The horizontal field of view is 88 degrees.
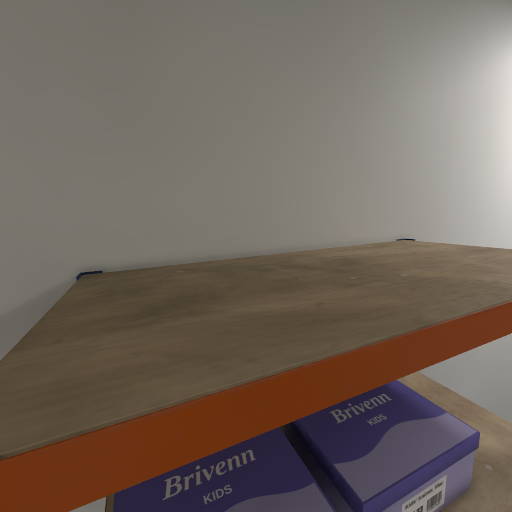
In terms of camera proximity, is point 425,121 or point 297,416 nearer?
point 297,416

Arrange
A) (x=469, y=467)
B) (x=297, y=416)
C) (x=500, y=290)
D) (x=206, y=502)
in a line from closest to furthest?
1. (x=297, y=416)
2. (x=500, y=290)
3. (x=206, y=502)
4. (x=469, y=467)

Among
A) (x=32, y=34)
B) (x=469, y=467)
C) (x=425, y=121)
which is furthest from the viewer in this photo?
(x=425, y=121)

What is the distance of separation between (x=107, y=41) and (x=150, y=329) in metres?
0.541

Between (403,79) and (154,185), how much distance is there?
2.551 feet

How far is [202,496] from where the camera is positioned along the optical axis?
0.386m

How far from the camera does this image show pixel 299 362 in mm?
186

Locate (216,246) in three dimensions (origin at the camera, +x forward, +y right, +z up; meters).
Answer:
(0.614, -0.092, 0.022)

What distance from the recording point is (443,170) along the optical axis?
2.951 ft

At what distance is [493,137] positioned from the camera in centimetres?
98.9

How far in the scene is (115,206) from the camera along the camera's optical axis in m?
0.520

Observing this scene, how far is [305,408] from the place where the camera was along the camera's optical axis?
0.624ft

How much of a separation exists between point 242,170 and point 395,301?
0.445 metres

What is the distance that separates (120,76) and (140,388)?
56.4cm

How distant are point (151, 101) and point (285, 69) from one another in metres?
0.325

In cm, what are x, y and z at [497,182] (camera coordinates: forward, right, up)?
(103.9, 95.2, 29.0)

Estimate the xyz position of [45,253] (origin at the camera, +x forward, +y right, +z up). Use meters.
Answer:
(0.485, -0.387, 0.005)

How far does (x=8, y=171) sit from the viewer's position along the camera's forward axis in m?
0.449

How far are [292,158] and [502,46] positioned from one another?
0.971 m

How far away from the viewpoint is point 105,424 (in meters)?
0.139

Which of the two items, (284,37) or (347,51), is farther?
(347,51)

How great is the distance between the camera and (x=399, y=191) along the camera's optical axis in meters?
0.829

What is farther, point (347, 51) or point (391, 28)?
point (391, 28)
